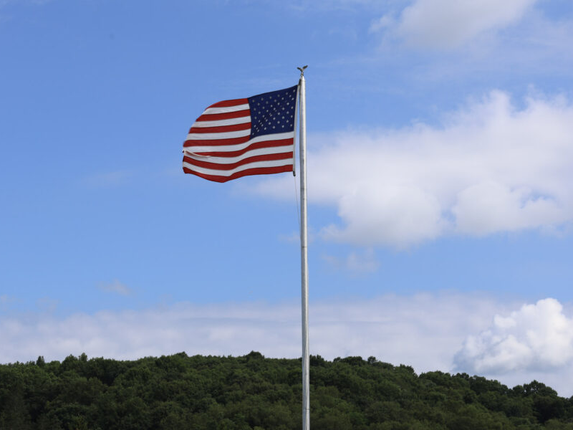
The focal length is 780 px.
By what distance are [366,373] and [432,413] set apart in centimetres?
1482

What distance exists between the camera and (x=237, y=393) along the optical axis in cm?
6593

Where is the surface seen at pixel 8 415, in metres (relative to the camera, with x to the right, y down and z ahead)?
(-24.03, 17.33, 67.26)

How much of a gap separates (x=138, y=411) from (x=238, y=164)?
47.9 metres

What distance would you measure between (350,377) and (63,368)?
28.6 meters

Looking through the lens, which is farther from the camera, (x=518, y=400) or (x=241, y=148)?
(x=518, y=400)

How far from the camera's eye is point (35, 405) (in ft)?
228

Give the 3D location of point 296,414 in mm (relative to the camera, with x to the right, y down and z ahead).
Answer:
(786, 15155, 59500)

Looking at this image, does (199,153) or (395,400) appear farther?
(395,400)

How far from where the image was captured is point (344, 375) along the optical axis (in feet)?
237

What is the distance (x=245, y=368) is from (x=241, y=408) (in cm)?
1678

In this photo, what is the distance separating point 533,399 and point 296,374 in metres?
24.5

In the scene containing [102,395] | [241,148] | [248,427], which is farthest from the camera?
[102,395]

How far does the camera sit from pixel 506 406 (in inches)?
2912

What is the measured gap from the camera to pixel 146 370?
2844 inches

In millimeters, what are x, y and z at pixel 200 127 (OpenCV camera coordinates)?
(-2185, -2223, 19927)

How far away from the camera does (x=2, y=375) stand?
71590mm

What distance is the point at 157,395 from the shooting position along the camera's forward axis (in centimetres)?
6716

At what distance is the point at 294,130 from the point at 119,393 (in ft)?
176

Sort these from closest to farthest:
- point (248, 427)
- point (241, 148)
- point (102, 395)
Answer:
point (241, 148), point (248, 427), point (102, 395)

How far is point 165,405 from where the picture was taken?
62779 mm

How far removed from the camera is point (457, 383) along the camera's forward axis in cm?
7932

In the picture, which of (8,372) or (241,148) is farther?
(8,372)
